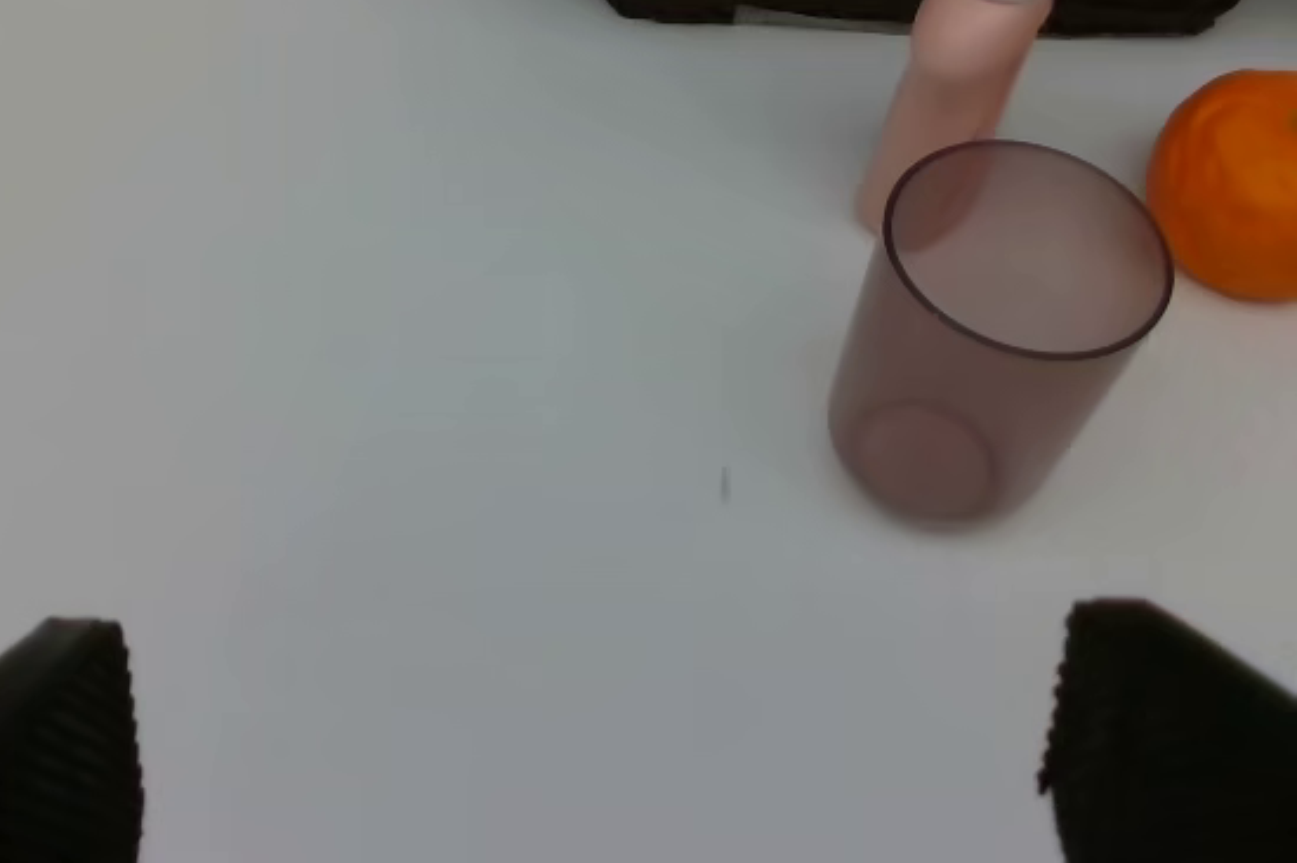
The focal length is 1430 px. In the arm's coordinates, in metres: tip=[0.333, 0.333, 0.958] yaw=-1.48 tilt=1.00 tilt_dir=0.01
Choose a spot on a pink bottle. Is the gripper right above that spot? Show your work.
Pink bottle: at (960, 62)
Spot straight below the gripper: below the image
Offset right in the image ≈ 0.137 m
Offset up in the image ≈ 0.243 m
Image right, in the arm's axes = (cos(yaw), sin(yaw)) = (cos(-1.48), sin(-1.48)) = (0.091, -0.996)
Image up, in the arm's axes = (-sin(yaw), cos(yaw)) = (0.996, 0.091)
Move = offset right * image right + offset up * image up = 0.137 * (0.091, -0.996) + 0.243 * (0.996, 0.091) = (0.254, -0.114) m
Goal = tip + move = (0.333, 0.333) + (0.254, -0.114) = (0.587, 0.219) m
Distance to move = sqrt(0.254^2 + (-0.114)^2) = 0.278 m
Lined up (within 0.02 m)? 0.278 >= 0.02, so no
